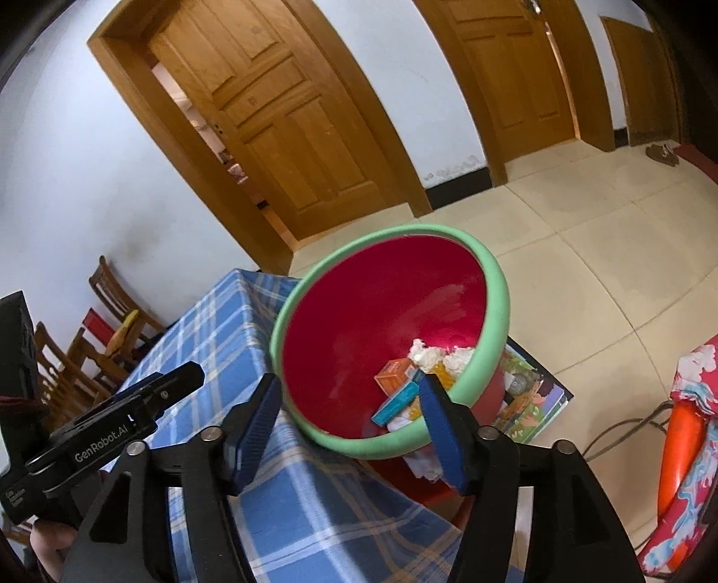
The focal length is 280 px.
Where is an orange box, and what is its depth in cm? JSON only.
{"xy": [400, 371], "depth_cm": 40.8}
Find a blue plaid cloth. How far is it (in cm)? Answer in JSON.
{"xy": [315, 519], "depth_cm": 13.1}
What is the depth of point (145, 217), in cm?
121.2
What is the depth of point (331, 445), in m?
0.20
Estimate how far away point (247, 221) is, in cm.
137.7
